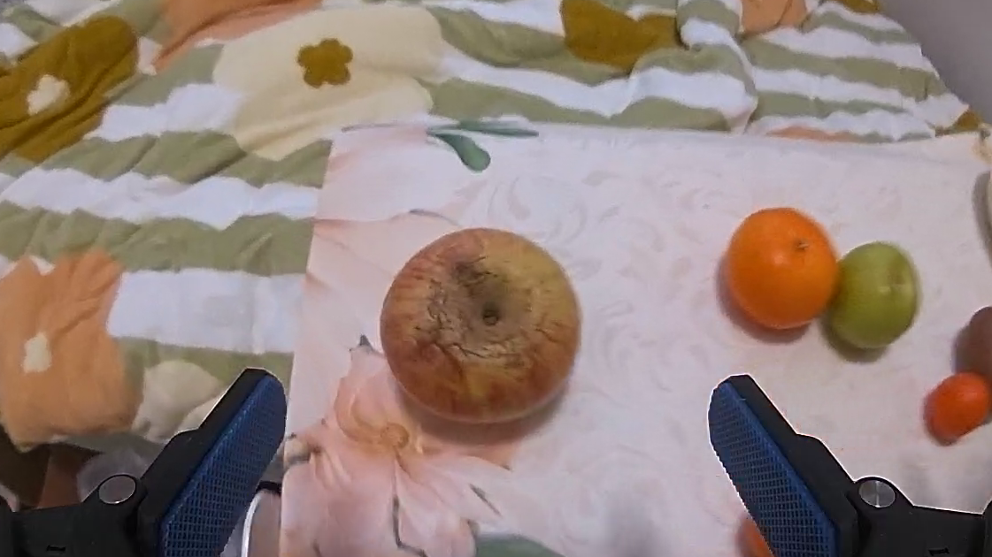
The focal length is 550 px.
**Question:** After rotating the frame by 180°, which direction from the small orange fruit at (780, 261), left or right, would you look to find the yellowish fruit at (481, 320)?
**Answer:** right

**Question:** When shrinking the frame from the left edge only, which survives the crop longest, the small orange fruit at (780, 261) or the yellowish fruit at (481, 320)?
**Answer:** the small orange fruit

